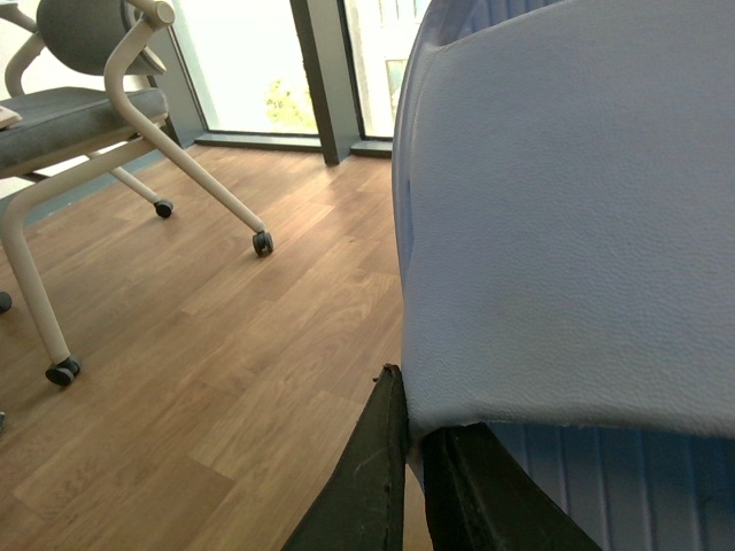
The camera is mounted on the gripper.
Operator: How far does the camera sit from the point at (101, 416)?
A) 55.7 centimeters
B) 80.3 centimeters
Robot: B) 80.3 centimeters
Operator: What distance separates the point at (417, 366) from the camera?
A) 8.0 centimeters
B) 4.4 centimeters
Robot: A) 8.0 centimeters
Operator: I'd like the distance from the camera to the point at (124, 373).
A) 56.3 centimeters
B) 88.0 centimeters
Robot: B) 88.0 centimeters
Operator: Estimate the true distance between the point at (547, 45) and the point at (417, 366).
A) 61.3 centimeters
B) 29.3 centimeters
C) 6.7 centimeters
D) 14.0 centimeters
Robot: C) 6.7 centimeters
